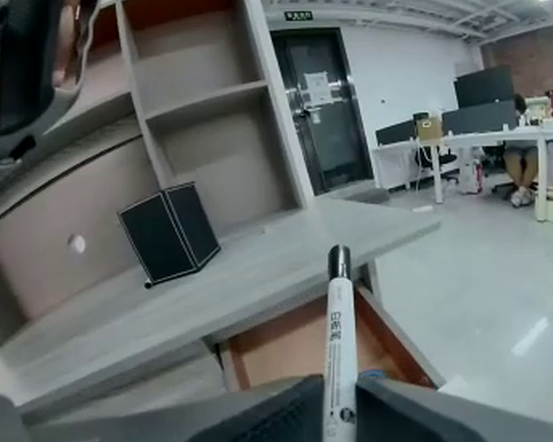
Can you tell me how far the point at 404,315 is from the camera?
103.7 cm

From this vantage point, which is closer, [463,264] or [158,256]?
[158,256]

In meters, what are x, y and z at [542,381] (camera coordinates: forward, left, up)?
(0.375, -0.852, -0.522)

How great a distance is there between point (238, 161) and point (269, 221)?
188mm

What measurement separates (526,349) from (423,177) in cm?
338.1

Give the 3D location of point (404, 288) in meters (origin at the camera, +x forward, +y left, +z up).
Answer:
(1.244, -0.735, -0.389)

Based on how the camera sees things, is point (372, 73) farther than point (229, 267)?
Yes

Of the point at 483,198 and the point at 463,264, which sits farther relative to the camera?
the point at 483,198

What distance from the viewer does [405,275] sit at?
135.0cm

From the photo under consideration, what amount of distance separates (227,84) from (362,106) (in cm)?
320.8

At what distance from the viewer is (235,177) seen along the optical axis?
2.020 feet

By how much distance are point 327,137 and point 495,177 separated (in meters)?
2.597

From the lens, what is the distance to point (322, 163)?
337.5cm

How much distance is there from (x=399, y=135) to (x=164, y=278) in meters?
3.062

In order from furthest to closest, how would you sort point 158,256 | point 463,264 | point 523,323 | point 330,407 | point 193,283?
point 463,264 → point 523,323 → point 158,256 → point 193,283 → point 330,407

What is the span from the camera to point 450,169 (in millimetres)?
3102

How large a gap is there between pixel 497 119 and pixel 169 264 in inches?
94.53

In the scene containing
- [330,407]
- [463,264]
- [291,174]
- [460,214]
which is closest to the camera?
[330,407]

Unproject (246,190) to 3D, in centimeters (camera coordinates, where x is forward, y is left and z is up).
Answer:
(62.5, 7.4, 7.5)

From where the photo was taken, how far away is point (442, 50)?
312.9 centimetres

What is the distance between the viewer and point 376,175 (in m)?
3.341

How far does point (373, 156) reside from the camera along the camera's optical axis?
3.278m

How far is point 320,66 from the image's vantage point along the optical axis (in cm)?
310.7
